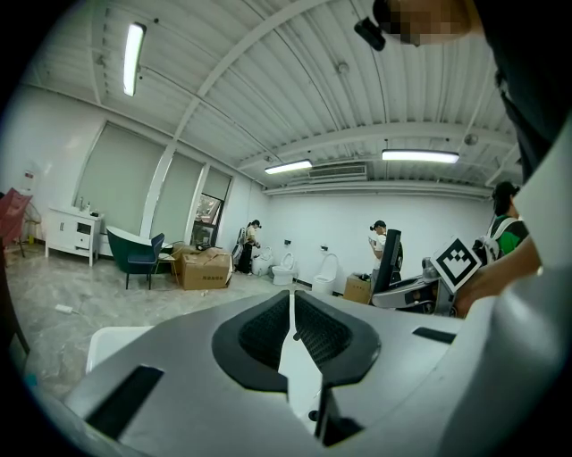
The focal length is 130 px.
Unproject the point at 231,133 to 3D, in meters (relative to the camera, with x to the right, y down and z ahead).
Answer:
(-1.182, -1.877, 2.289)

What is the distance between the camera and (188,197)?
2818mm

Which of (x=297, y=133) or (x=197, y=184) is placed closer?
(x=297, y=133)

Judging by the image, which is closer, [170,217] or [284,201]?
[170,217]

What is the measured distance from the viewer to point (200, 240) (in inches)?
128.10

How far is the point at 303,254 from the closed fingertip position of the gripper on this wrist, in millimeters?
3612

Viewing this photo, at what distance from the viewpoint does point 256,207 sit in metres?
4.304

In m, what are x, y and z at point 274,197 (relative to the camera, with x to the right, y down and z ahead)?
(-0.515, -0.995, 4.660)

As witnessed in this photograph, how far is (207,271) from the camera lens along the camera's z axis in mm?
1986

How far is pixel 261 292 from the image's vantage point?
98.29 inches

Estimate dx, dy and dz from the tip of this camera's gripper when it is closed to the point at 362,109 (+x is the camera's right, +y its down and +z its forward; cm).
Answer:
(97.5, -163.1, 123.3)

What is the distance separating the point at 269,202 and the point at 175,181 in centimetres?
294.3

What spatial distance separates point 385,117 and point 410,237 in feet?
7.734

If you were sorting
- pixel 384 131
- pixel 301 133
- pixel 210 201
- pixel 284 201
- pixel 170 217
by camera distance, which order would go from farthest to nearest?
pixel 284 201 → pixel 210 201 → pixel 170 217 → pixel 301 133 → pixel 384 131

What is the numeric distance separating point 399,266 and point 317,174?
96.47 inches

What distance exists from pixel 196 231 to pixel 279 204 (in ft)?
8.682

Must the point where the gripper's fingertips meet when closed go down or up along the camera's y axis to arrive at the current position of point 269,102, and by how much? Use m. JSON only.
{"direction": "up", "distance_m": 1.850}

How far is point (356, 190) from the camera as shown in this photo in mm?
3143

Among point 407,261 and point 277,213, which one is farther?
point 277,213

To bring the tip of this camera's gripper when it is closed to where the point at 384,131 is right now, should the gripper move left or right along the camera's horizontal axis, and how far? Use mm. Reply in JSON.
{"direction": "right", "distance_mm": 1311}

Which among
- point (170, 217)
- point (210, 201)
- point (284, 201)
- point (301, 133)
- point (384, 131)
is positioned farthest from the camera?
point (284, 201)

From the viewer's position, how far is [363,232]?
2892 millimetres

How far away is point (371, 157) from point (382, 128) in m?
0.664

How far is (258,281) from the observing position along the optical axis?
305.5cm

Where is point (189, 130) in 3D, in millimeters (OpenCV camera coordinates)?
(-2177, -2070, 2154)

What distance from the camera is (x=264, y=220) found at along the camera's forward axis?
14.984 ft

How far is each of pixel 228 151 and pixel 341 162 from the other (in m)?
2.675
